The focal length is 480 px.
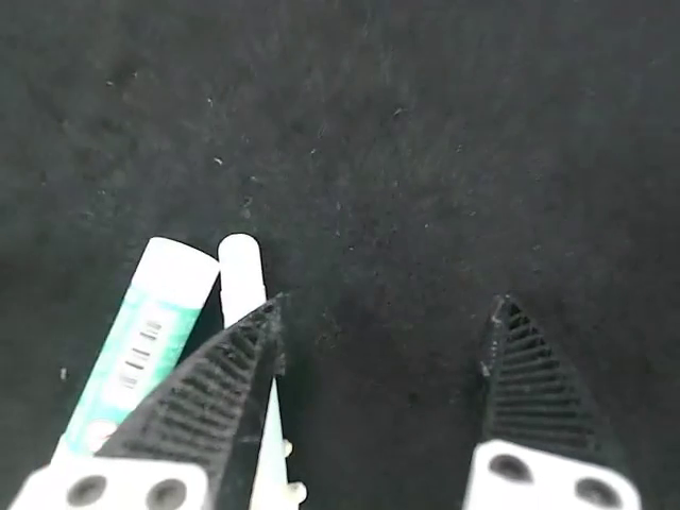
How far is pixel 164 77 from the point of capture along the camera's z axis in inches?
5.75

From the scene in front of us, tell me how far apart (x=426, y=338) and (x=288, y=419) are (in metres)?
0.049

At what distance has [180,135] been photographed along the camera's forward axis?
14.6 cm

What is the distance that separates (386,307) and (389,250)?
17 mm

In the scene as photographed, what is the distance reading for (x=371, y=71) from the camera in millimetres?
145

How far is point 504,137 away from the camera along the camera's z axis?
5.68 inches

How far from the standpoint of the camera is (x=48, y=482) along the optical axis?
72 mm

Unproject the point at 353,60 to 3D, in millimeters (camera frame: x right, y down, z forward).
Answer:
(5, -57, 145)

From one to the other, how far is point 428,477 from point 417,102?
0.113m

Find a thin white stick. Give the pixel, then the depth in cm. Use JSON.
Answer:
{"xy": [240, 271], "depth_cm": 14.1}

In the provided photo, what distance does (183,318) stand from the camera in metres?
0.139

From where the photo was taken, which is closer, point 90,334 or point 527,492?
point 527,492

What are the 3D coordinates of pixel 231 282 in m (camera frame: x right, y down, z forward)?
(-0.031, 0.009, 0.141)

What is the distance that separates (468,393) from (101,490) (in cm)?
10.5

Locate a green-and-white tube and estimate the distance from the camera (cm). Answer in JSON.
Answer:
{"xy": [138, 339], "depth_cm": 13.5}

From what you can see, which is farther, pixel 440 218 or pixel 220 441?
pixel 440 218

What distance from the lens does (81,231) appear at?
0.147m

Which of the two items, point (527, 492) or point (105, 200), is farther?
point (105, 200)

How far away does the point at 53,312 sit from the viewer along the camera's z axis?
14.7cm
